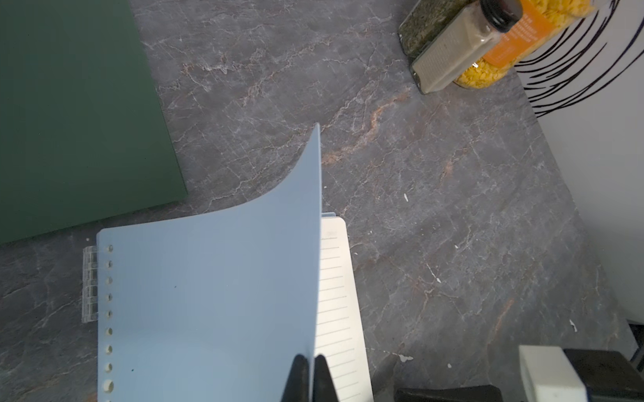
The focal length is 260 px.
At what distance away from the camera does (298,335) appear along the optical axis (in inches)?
3.66

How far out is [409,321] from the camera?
0.834ft

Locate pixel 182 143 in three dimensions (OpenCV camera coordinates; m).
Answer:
(-0.112, -0.042, 0.208)

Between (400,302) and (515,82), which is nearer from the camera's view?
(400,302)

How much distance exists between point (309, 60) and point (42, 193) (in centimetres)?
24.6

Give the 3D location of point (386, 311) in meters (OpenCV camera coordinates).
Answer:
(0.061, 0.098, 0.246)

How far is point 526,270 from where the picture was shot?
349 mm

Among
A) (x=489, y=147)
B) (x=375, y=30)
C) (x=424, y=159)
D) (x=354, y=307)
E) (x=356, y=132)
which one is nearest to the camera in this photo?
(x=354, y=307)

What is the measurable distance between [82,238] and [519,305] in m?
0.442

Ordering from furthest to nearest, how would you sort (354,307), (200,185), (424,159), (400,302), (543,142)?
(543,142) → (424,159) → (400,302) → (354,307) → (200,185)

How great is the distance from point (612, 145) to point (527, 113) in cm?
13.6

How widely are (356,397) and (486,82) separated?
398mm

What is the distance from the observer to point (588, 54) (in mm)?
446

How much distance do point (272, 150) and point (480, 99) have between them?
1.114ft

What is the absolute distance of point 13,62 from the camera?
0.173 metres

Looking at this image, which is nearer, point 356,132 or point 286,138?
point 286,138

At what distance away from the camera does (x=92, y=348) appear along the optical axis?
0.498 ft

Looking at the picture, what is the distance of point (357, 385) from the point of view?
21.3 cm

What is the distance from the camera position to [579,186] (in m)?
0.485

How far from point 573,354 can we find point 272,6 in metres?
0.360

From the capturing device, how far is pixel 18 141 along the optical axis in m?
0.163

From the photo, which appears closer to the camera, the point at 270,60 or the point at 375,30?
the point at 270,60

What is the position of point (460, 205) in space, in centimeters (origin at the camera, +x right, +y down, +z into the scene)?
(16.8, 0.7, 32.8)
